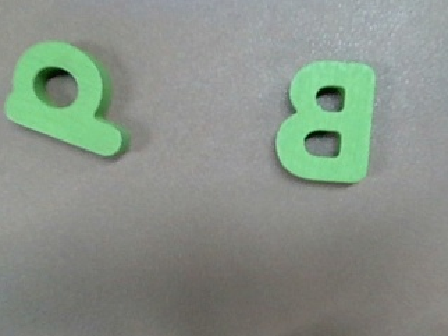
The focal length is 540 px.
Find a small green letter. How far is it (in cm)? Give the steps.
Pixel: (351, 80)
Edges: (319, 179), (330, 61)
Span in the image = √((330 - 319)² + (179 - 61)²) = 119 px
Real span ≈ 3.0 cm
Distance = focal length · real span / span in the image = 540 · 3.0 / 119 = 13.6 cm
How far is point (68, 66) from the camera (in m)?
0.139
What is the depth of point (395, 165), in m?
0.149
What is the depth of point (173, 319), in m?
0.155
